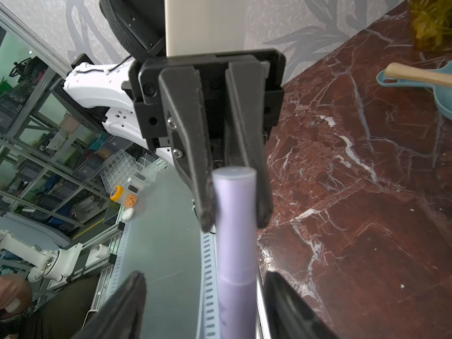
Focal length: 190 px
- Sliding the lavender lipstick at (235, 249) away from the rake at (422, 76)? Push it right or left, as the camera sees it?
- Left
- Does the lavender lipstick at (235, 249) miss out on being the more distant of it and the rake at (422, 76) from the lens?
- Yes
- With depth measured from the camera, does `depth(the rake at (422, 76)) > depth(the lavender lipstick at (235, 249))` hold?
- Yes
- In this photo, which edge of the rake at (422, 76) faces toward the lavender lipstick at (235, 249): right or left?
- Left
